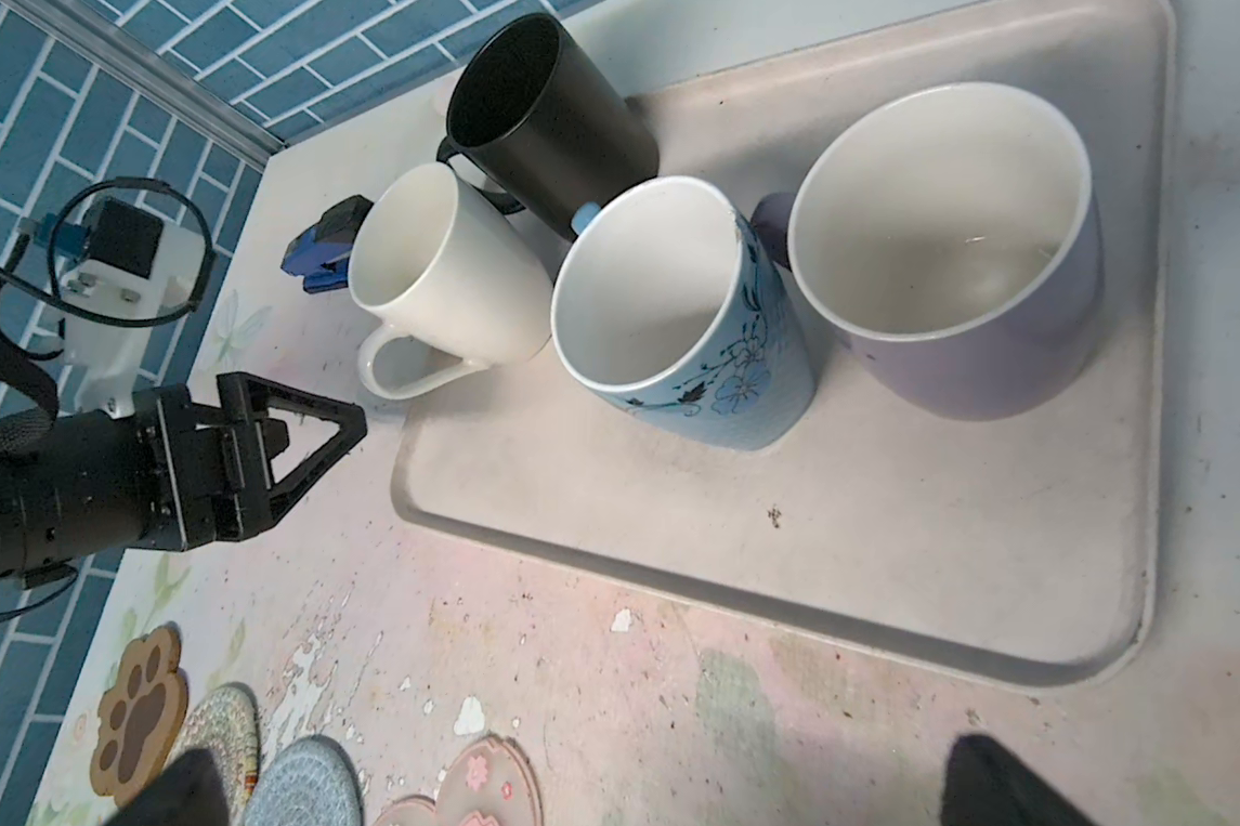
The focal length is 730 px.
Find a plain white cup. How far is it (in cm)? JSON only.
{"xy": [445, 274], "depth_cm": 35.8}
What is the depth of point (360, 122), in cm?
71.8
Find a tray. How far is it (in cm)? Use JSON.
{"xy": [958, 545], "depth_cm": 26.8}
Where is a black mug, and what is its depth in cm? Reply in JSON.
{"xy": [539, 121], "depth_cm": 37.0}
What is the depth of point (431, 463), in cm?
46.2
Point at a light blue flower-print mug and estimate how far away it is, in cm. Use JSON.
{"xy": [677, 247], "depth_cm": 30.5}
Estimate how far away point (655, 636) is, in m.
0.330
